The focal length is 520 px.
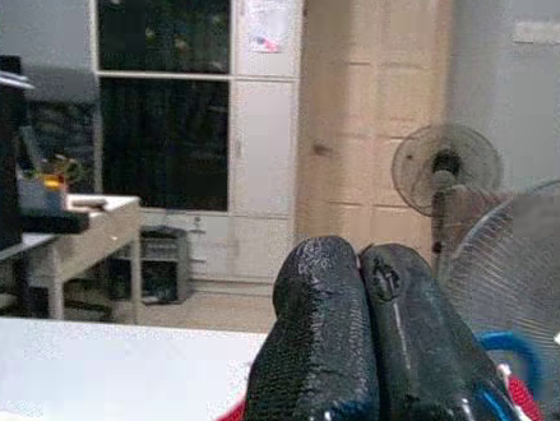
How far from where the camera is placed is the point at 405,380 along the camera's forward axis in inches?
2.39

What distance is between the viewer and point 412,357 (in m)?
0.063

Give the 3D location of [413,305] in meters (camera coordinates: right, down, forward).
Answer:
(0.019, 0.013, 0.071)

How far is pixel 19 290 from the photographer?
118.7 cm

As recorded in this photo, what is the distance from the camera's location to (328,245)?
0.084 metres

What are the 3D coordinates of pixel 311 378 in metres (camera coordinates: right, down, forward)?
(0.004, 0.019, 0.058)

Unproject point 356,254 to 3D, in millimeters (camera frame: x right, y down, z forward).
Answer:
(13, 8, 87)

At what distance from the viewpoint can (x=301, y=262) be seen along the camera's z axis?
81 millimetres

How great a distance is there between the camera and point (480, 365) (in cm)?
6.2

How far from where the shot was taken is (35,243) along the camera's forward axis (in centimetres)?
115.5

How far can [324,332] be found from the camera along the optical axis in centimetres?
6.4

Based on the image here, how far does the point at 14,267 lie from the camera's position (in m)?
1.164
